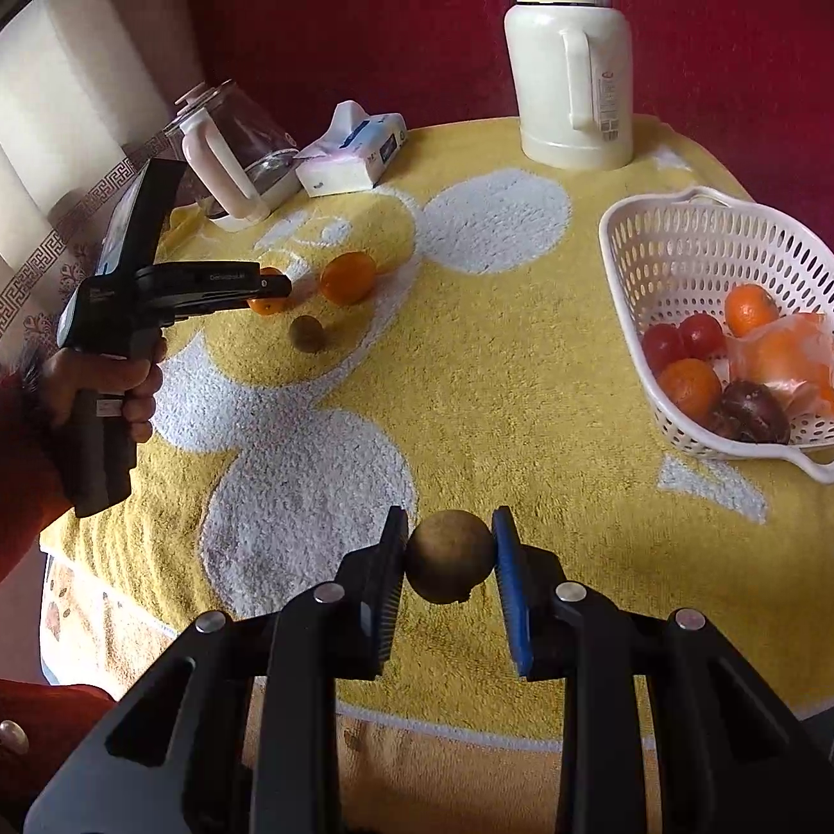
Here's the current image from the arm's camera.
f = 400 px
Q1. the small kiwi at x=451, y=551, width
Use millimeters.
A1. 24 mm.

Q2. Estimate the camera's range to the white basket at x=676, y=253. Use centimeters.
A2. 20.3 cm.

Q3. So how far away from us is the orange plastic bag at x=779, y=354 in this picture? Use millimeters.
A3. 149 mm.

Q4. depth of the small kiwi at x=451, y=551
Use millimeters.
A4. 101 mm.

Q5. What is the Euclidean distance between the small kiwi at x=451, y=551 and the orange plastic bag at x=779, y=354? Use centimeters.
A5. 19.2 cm.

